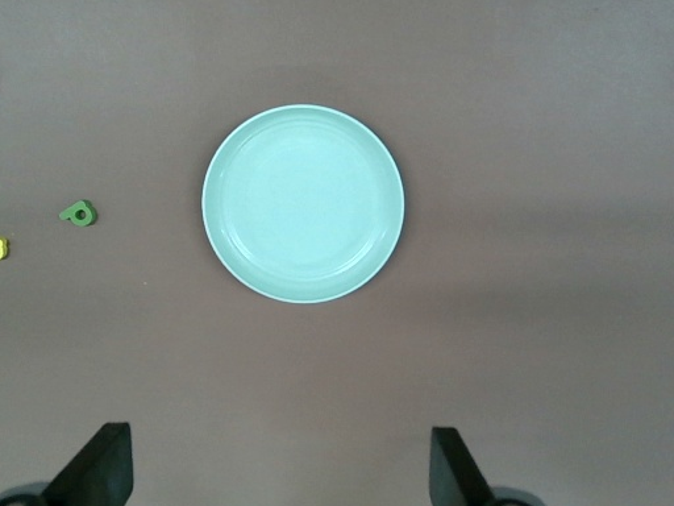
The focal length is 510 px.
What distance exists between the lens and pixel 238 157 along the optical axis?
49.9 centimetres

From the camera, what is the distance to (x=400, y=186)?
49.3 centimetres

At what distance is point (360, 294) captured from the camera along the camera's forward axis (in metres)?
0.55

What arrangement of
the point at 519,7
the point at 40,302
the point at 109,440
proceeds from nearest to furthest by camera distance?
1. the point at 109,440
2. the point at 519,7
3. the point at 40,302

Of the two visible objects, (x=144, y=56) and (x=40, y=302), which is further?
(x=40, y=302)

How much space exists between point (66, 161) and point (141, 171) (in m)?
0.08

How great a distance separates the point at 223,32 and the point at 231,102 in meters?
0.06

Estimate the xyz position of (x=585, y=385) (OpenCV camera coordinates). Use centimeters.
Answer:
(28.1, 15.0, 58.4)

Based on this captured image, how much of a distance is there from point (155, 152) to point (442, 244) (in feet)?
1.01

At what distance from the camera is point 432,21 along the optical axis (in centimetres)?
47.6

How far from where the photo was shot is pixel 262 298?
1.808 ft

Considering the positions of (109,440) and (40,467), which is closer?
(109,440)

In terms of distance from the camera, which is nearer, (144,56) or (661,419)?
(144,56)

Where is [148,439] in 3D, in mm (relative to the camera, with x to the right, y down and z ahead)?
(-226, 223, 599)

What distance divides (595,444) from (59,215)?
2.145ft

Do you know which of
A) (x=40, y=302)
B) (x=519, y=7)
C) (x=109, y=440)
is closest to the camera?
(x=109, y=440)

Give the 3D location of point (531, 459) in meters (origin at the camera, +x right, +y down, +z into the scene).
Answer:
(0.231, 0.245, 0.611)

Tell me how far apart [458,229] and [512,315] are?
115 millimetres

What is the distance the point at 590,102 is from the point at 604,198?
0.10 m

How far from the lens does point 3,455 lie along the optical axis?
60.2 cm

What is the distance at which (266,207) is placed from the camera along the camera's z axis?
51.8cm

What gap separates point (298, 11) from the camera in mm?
471

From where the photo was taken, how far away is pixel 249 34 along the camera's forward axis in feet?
1.56
